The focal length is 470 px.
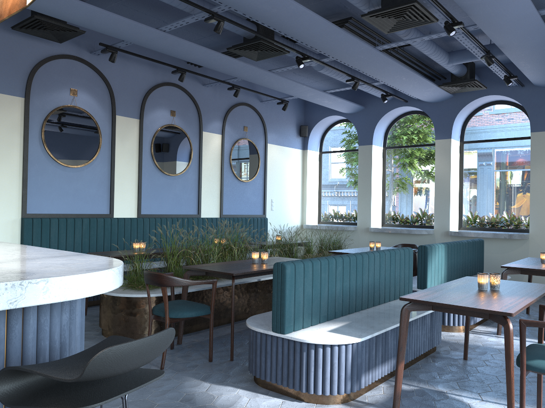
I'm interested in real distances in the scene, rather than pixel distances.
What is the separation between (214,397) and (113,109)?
4.97 meters

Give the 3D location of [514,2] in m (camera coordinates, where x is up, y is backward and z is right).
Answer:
(1.98, -4.64, 2.38)

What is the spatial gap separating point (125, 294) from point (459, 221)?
666 cm

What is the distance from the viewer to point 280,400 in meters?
3.26

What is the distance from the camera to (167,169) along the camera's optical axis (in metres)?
7.75

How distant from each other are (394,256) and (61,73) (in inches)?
196

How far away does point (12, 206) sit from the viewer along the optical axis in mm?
5916

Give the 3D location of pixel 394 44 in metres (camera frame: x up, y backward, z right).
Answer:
(2.06, -6.10, 1.57)

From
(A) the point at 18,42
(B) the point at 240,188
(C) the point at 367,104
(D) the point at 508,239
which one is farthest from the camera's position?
(C) the point at 367,104

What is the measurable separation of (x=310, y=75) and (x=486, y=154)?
3.59m

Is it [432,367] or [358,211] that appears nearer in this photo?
[432,367]

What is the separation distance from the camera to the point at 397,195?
9.78 meters

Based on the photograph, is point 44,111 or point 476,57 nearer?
point 44,111

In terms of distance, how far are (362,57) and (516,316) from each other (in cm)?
394

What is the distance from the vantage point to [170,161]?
25.6 feet

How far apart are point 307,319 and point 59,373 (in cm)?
236

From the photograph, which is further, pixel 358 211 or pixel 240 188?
pixel 358 211

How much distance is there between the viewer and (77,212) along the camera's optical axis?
6.57m

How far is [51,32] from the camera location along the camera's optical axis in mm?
5699

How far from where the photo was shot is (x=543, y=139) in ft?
25.2

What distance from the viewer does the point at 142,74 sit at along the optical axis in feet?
24.2

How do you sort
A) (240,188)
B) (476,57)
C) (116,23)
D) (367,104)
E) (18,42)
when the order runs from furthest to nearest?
1. (367,104)
2. (240,188)
3. (476,57)
4. (18,42)
5. (116,23)

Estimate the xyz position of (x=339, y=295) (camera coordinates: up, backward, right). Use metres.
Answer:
(-0.75, -3.84, 0.55)
